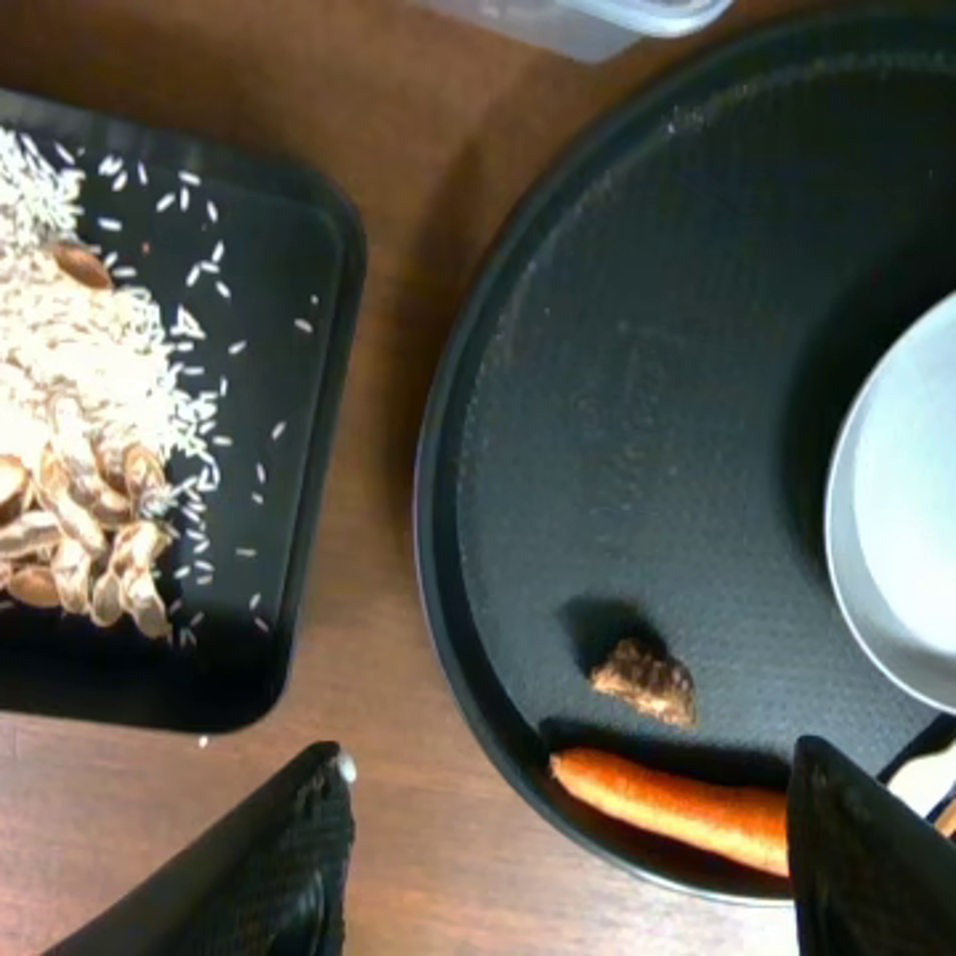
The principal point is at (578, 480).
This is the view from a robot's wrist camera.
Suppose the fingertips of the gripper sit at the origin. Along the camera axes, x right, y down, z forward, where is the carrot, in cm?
(6.1, 10.5, 25.3)
